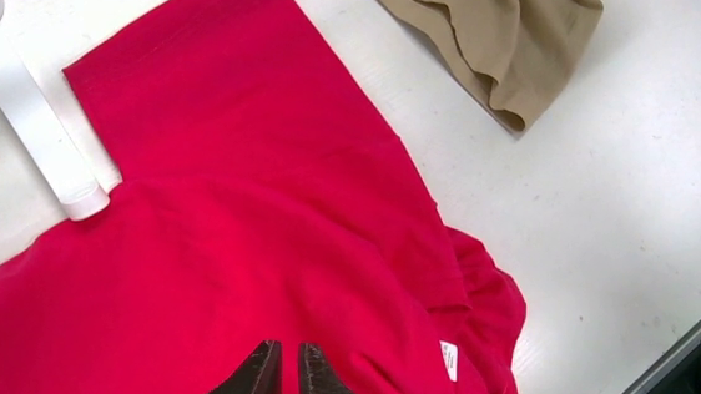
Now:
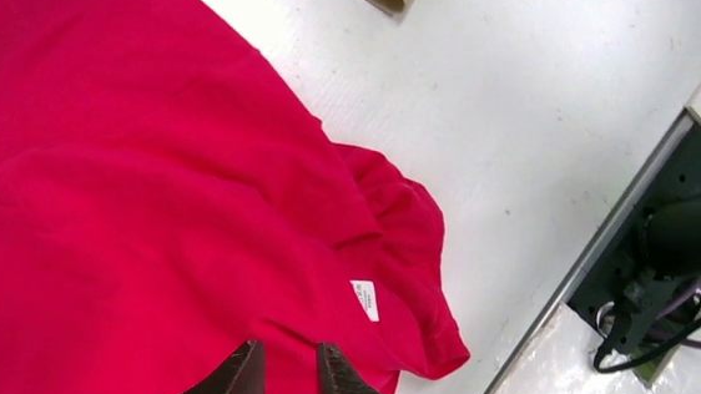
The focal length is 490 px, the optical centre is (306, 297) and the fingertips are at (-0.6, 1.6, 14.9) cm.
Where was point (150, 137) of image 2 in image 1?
[295, 186]
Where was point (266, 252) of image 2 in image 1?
[374, 299]
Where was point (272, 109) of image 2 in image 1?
[400, 185]
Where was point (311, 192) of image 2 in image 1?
[418, 260]
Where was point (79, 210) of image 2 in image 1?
[226, 229]
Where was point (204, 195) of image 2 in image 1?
[333, 241]
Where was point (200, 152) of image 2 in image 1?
[333, 206]
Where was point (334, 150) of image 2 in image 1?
[444, 229]
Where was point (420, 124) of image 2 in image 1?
[519, 225]
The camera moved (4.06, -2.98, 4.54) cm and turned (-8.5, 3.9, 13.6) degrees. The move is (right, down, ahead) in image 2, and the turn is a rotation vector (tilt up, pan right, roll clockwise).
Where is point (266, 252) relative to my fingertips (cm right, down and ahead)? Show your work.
Match in image 1: (374, 299)
Lens distortion: small
Without the rotation = (374, 299) rotated by (8.5, -3.9, -13.6) degrees = (331, 214)
Parallax in x = 331 − 266 = 65 px
Pixels from centre = 331 − 306 = 25 px
Depth = (focal length × move right − pixels from centre × move ahead) ÷ parallax = (490 × 4.06 − 25 × 4.54) ÷ 65 = (1989.4 − 113.5) ÷ 65 = 1875.9 ÷ 65 = 28.9 cm
Right of the camera = (x − centre x) × depth ÷ focal length = (266 − 306) × 28.9 ÷ 490 = -2.4 cm
Down from the camera = (y − centre y) × depth ÷ focal length = (252 − 297) × 28.9 ÷ 490 = -2.7 cm
Offset = (right, down, depth) − fingertips = (-2.4, -2.7, 28.9) − (-0.6, 1.6, 14.9) = (-1.8, -4.3, 14.0) cm
Between the fingers? no
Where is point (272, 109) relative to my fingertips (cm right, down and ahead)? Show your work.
Match in image 1: (400, 185)
Lens distortion: small
Without the rotation = (400, 185) rotated by (8.5, -3.9, -13.6) degrees = (331, 91)
Parallax in x = 331 − 272 = 59 px
Pixels from centre = 331 − 306 = 25 px
Depth = (focal length × move right − pixels from centre × move ahead) ÷ parallax = (490 × 4.06 − 25 × 4.54) ÷ 59 = (1989.4 − 113.5) ÷ 59 = 1875.9 ÷ 59 = 31.8 cm
Right of the camera ≈ -2.2 cm
Down from the camera ≈ -12.4 cm
Offset = (right, down, depth) − fingertips = (-2.2, -12.4, 31.8) − (-0.6, 1.6, 14.9) = (-1.6, -14.0, 16.9) cm
Between the fingers? no
